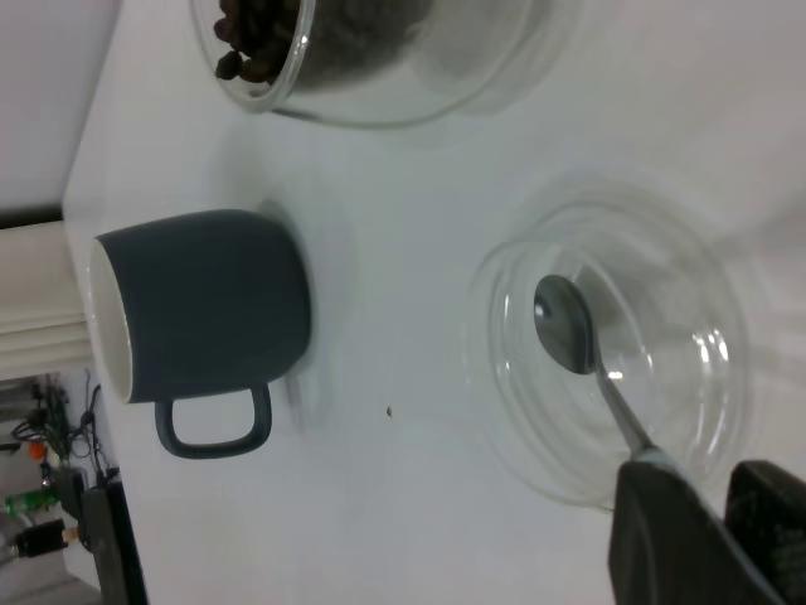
What distance is the spoon seen at (563, 320) from the camera at in centimetres? No need to be exact. Around 21 centimeters
Across, is the cup seen at (199, 295) bigger than 20 centimeters? (yes/no) No
